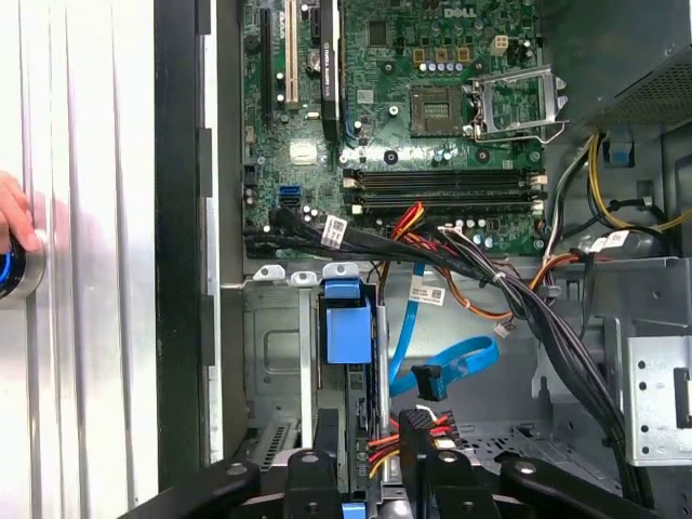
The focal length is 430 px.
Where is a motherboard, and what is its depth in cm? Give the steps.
Position in the image: (361, 116)
Opposite edges: (244, 127), (514, 127)
Size in pixels = 514 - 244 = 270 px
Real size ≈ 21.6 cm
Depth = focal length * real size / size in pixels = 430 * 21.6 / 270 = 34.4 cm
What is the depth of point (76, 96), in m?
0.373
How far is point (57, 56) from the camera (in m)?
0.374
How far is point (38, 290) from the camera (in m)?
0.366
